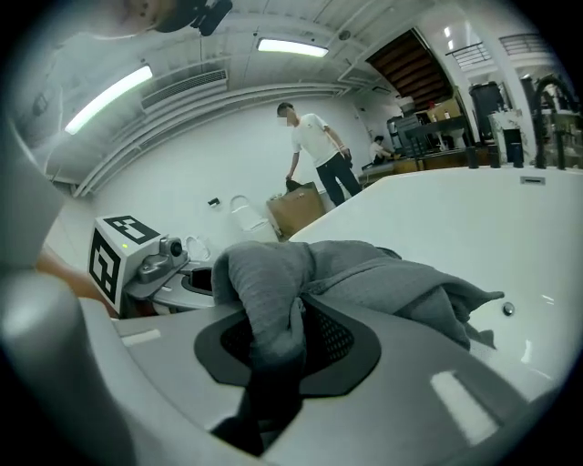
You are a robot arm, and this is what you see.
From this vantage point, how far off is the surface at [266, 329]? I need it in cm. Approximately 6.9 cm.
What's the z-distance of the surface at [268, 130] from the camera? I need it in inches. Estimated at 88.3 in.
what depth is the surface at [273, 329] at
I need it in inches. Roughly 2.8 in from the viewpoint.
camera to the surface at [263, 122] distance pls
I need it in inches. I'd say 86.2 in.
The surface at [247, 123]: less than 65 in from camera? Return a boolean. false
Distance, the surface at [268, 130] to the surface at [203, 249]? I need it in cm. Just about 232.1 cm.
